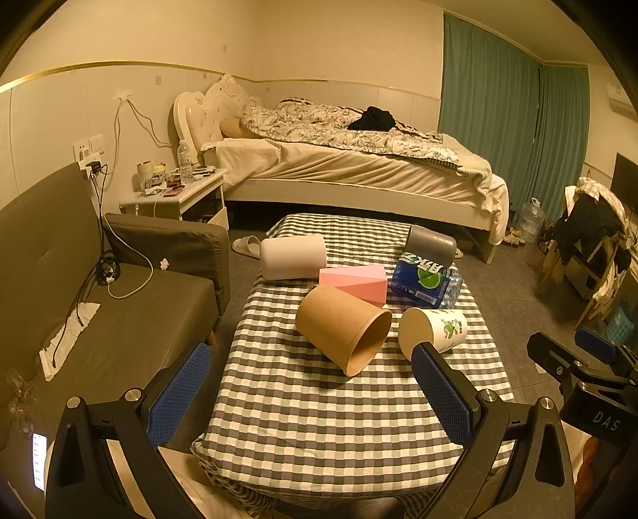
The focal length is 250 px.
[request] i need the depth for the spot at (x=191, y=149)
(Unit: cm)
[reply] approx. 119.0 cm
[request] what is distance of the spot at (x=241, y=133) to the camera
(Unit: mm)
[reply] approx. 1423 mm
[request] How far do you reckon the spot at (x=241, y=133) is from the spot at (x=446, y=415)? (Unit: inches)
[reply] approx. 69.2 in
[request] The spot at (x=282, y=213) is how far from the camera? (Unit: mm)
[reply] approx. 1692 mm
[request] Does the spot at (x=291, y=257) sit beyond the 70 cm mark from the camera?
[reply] no
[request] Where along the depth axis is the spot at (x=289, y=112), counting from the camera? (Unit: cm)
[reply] approx. 160.0 cm
